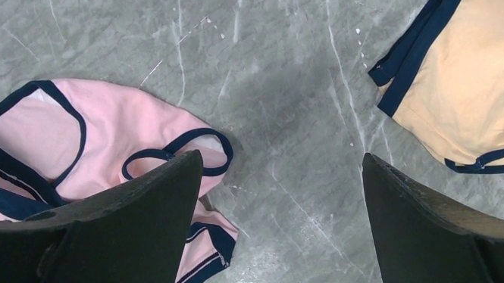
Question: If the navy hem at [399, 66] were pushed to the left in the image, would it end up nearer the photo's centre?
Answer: yes

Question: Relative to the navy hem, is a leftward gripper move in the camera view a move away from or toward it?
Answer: away from

